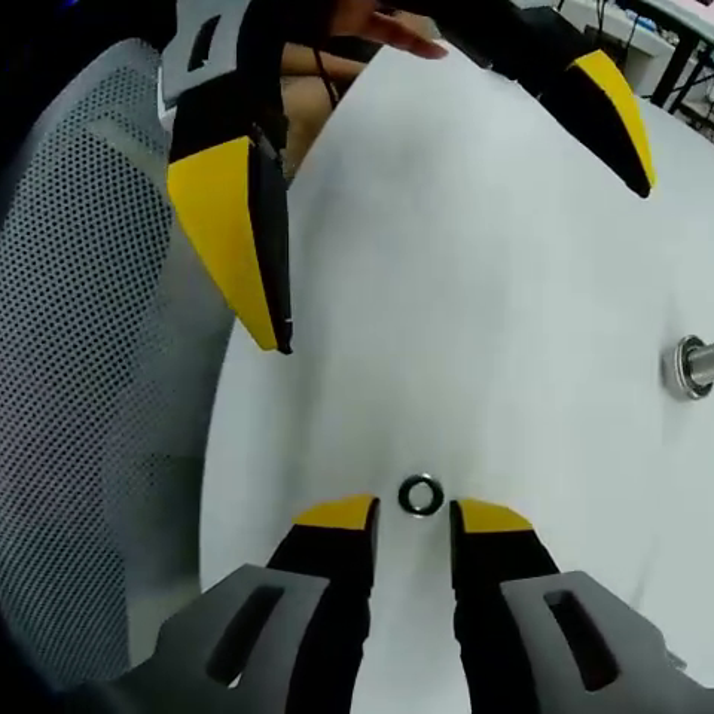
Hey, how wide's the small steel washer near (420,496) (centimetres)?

2.0 centimetres

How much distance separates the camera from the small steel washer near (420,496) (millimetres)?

126 millimetres

